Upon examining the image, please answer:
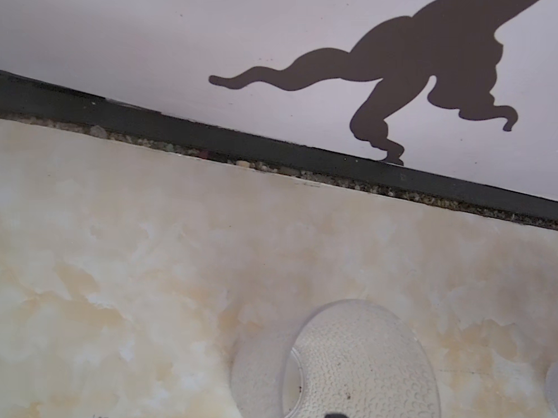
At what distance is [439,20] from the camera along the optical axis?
0.25 metres

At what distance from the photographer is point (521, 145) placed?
37.4cm

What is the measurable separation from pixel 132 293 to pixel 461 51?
25.8cm

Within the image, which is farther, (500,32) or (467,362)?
(467,362)

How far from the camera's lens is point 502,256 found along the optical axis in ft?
1.21

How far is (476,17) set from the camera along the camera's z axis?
0.823 feet

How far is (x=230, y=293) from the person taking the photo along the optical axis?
0.25m

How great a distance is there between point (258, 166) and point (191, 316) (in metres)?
0.13

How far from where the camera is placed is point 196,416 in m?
0.21

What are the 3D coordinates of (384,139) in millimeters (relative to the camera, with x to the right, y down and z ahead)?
(85, -54, 342)

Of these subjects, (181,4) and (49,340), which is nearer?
(49,340)

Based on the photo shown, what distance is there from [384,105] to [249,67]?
0.365ft

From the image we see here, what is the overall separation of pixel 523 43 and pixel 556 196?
24.6 cm

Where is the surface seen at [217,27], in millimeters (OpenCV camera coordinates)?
(-40, -105, 232)

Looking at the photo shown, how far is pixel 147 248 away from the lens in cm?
23.1

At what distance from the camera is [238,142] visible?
0.998 feet

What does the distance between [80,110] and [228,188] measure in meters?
0.12

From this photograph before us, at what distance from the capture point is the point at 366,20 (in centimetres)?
24.3

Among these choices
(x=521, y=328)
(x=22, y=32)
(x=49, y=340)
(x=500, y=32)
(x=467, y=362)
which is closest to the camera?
(x=49, y=340)

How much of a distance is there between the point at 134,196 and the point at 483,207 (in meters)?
0.33

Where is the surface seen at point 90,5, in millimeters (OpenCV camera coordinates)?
(-111, -112, 207)

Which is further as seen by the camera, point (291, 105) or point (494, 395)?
point (494, 395)

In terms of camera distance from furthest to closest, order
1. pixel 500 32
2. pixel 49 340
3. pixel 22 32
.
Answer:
1. pixel 500 32
2. pixel 22 32
3. pixel 49 340
